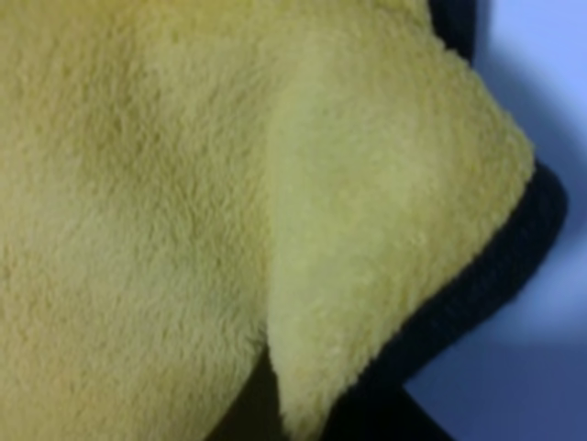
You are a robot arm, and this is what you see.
1. Is point x=466, y=42 further back in the scene than point x=515, y=356? Write 1 for yes and 0 for no.
0
2. depth of point x=514, y=112
About 10.3 cm
3. Quick one: depth of point x=574, y=146?
About 10.3 cm
4. What is the distance between the camera and point x=562, y=76?
About 10.0 cm
5. Any idea how far point x=515, y=356 is from point x=559, y=251?
About 2.5 cm
